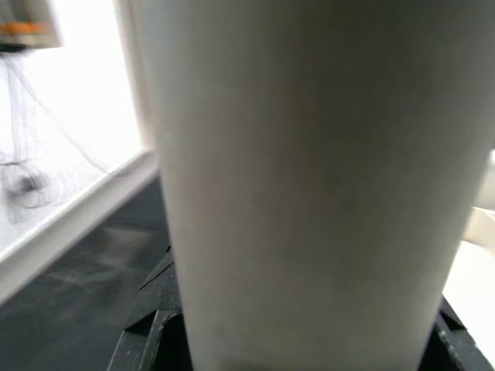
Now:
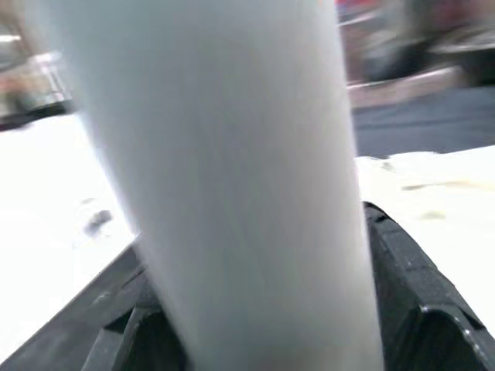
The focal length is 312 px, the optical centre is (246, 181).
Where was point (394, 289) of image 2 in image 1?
on the gripper
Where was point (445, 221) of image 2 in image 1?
hidden
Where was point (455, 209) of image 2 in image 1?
hidden
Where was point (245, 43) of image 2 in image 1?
out of view
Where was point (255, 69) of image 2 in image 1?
out of view
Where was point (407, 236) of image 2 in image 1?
on the gripper
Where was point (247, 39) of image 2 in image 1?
out of view
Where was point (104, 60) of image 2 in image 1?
out of view
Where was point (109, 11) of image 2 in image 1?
out of view
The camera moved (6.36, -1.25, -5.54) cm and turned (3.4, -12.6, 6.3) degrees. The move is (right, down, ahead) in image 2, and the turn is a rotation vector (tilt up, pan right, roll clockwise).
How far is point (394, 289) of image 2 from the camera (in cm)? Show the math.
Same point in image 1: it moves with the camera, so can't triangulate
Depth by eye ≈ 6.3 cm
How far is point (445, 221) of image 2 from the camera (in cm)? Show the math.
Same point in image 1: hidden, so can't triangulate
Depth by eye ≈ 31.4 cm
